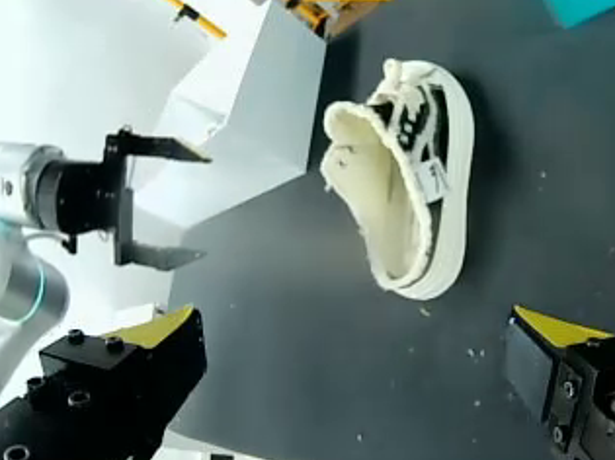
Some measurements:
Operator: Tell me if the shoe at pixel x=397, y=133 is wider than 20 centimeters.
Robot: no
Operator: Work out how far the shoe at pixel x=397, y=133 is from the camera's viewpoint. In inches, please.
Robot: Approximately 13.7 inches.
